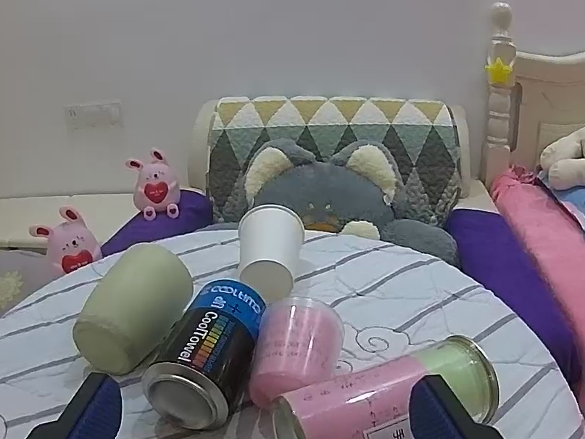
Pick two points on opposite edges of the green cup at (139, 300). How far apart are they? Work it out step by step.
Real size ≈ 12.4 cm
Endpoints: (89, 366), (175, 254)
Size in the image = √((175 − 89)² + (366 − 254)²) = 141 px
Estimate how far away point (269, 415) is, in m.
0.309
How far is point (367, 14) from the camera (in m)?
1.074
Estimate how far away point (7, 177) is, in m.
1.625
